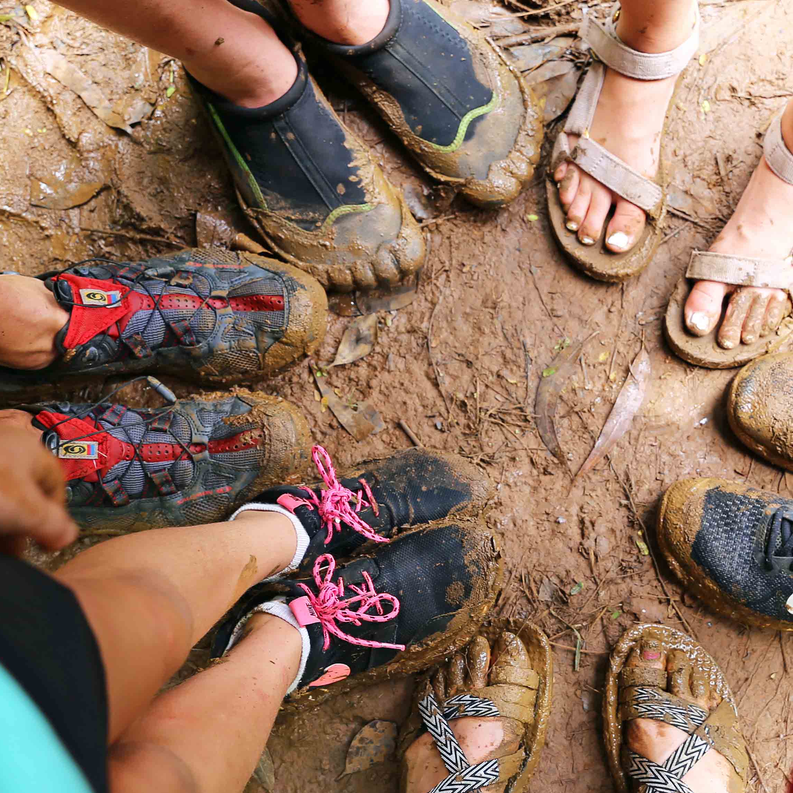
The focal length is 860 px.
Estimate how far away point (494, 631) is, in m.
0.65
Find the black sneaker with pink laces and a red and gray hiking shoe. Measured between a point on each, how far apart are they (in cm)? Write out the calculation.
Black sneaker with pink laces: at (381, 607), depth ≈ 61.1 cm
Red and gray hiking shoe: at (173, 319), depth ≈ 62.2 cm
Gap in the image plane ≈ 25.5 cm
Depth gap = 62.2 - 61.1 = 1.1 cm
Distance = √(gap in the image plane² + depth gap²) = √(25.5² + 1.1²) = 25.5 cm
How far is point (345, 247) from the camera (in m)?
0.65
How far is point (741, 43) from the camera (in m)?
0.69
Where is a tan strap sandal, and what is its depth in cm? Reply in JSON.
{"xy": [490, 773], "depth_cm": 58.4}
